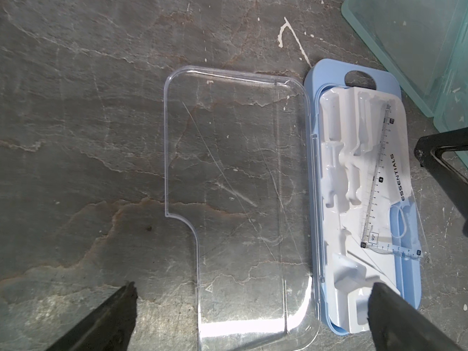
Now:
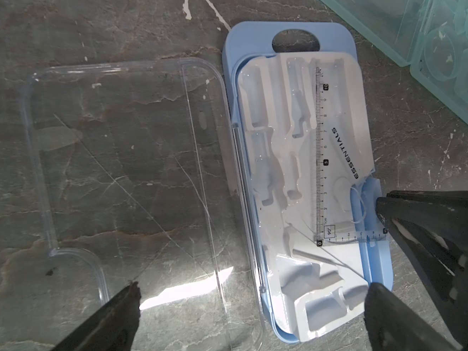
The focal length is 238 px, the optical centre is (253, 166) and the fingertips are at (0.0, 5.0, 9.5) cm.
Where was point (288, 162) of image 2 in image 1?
[351, 174]
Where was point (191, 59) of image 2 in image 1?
[281, 78]
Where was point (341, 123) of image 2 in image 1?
[397, 151]
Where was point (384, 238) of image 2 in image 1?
[416, 259]
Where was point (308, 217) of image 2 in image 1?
[358, 224]
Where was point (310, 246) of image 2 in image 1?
[358, 250]
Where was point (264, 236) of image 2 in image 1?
[325, 233]
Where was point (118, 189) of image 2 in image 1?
[213, 169]
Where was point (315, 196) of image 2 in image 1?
[367, 207]
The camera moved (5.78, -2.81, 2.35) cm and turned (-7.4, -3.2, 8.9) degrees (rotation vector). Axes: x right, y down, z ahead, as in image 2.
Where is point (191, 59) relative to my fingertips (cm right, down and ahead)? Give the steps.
Same point in image 1: (281, 78)
Lens distortion: small
Corrected for the turn = (281, 78) rotated by (7.4, 3.2, -8.9) degrees = (279, 36)
Disparity in x = 279 - 191 = 88 px
Pixels from centre = 279 - 253 = 26 px
Depth = (focal length × move right - pixels from centre × move ahead) / disparity = (238 × 5.78 - 26 × 2.35) / 88 = (1375.64 - 61.1) / 88 = 1314.54 / 88 = 14.9 cm
Right of the camera ≈ -3.9 cm
Down from the camera ≈ -6.3 cm
Offset = (right, down, depth) - fingertips = (-3.9, -6.3, 14.9) - (0.0, 5.0, 9.5) = (-3.9, -11.3, 5.4) cm
If I closed now, would that point be between the fingertips? no
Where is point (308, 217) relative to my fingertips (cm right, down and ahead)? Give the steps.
Same point in image 1: (358, 224)
Lens distortion: small
Corrected for the turn = (358, 224) rotated by (7.4, 3.2, -8.9) degrees = (378, 176)
Disparity in x = 378 - 308 = 70 px
Pixels from centre = 378 - 253 = 125 px
Depth = (focal length × move right - pixels from centre × move ahead) / disparity = (238 × 5.78 - 125 × 2.35) / 70 = (1375.64 - 293.75) / 70 = 1081.89 / 70 = 15.5 cm
Right of the camera ≈ 3.6 cm
Down from the camera ≈ 3.1 cm
Offset = (right, down, depth) - fingertips = (3.6, 3.1, 15.5) - (0.0, 5.0, 9.5) = (3.6, -1.9, 6.0) cm
If I closed now, would that point be between the fingertips? no
